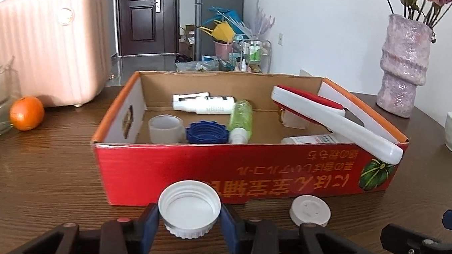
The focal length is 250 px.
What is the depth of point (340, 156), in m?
0.202
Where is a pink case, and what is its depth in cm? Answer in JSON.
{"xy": [41, 53], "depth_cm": 36.1}
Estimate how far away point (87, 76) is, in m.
0.401
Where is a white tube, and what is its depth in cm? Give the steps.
Pixel: (205, 103)
Endpoints: (203, 92), (203, 114)
Apparent size = 114 - 92 = 22 px
Actual size ≈ 3.7 cm
Depth = focal length * actual size / apparent size = 250 * 3.7 / 22 = 42.0 cm
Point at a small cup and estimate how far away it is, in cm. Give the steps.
Pixel: (166, 128)
Endpoints: (148, 129), (184, 129)
Apparent size = 184 - 148 = 36 px
Actual size ≈ 4.6 cm
Depth = focal length * actual size / apparent size = 250 * 4.6 / 36 = 31.9 cm
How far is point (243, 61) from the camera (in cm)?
190.9
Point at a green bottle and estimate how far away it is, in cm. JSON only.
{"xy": [240, 119], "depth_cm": 32.4}
